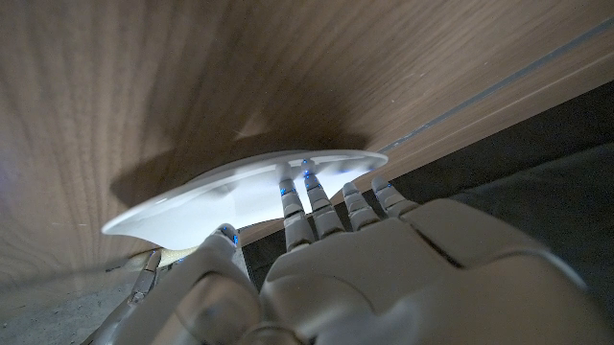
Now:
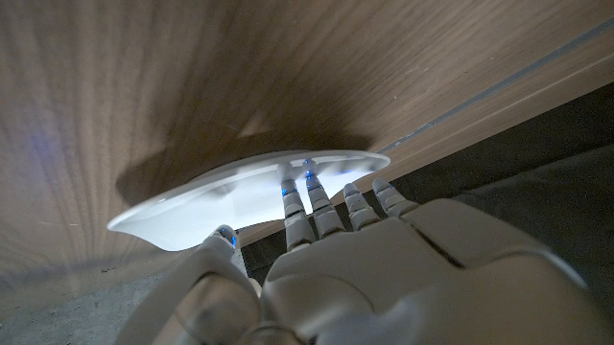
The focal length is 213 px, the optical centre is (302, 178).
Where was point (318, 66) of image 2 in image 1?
[319, 74]
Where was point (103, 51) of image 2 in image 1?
[122, 65]
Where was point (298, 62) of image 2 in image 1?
[300, 71]
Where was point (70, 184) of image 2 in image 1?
[82, 186]
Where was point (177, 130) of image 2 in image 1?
[185, 135]
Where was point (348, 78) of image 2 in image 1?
[347, 84]
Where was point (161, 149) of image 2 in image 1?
[165, 152]
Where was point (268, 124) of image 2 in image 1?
[271, 127]
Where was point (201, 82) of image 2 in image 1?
[210, 91]
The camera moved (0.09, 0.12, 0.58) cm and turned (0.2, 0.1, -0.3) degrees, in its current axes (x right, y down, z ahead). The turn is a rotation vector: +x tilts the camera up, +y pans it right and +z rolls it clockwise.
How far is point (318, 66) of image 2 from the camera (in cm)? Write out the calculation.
Match in image 1: (319, 74)
Lens distortion: small, but non-square pixels can throw off triangulation
Estimated depth ≈ 9.4 cm
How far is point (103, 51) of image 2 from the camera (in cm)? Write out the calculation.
Match in image 1: (122, 65)
Lens distortion: small, but non-square pixels can throw off triangulation
Estimated depth ≈ 6.3 cm
